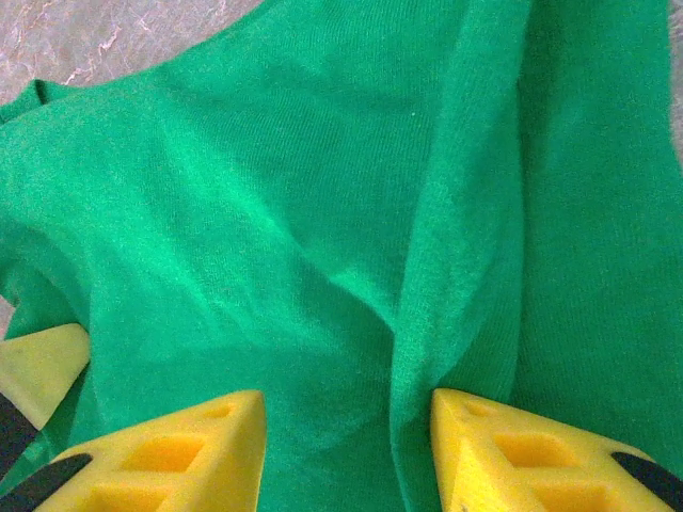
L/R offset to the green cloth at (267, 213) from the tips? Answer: Approximately 21mm left.
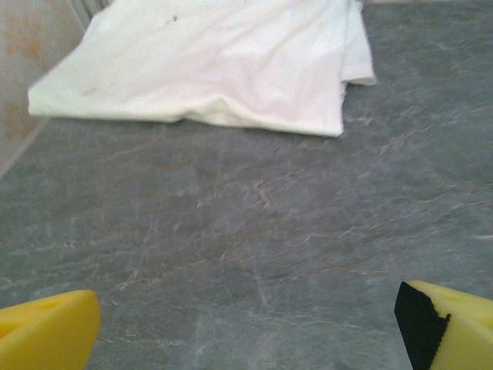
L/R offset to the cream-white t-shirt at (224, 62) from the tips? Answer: Approximately 22mm left.
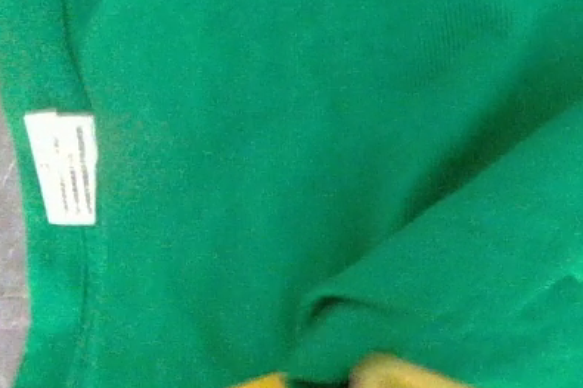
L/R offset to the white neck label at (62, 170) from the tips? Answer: Approximately 72mm left.
